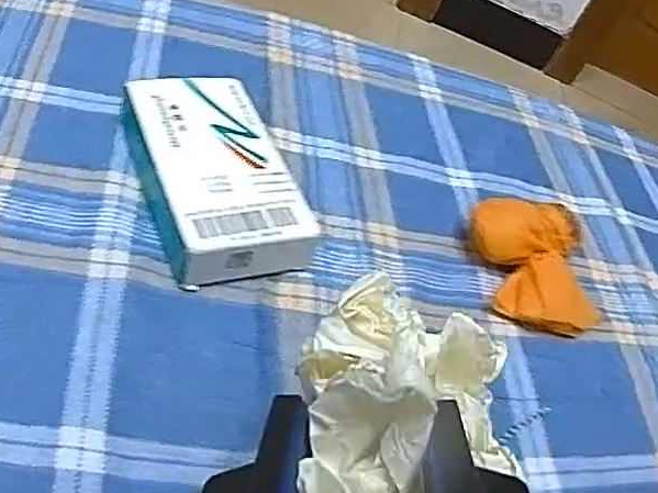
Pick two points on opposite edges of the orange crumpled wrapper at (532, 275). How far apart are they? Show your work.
Actual span ≈ 5.8 cm
Edge pixels: (514, 198), (546, 333)
Span in pixels = √((546 − 514)² + (333 − 198)²) = 139 px
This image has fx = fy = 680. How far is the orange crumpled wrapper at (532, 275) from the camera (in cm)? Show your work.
Depth = focal length × actual span / span in pixels = 680 × 5.8 / 139 = 28.4 cm
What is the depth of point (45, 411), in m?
0.170
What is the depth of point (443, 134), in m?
0.342
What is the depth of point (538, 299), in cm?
26.7
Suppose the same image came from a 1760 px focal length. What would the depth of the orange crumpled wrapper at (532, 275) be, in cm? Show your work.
Depth = focal length × actual span / span in pixels = 1760 × 5.8 / 139 = 73.4 cm
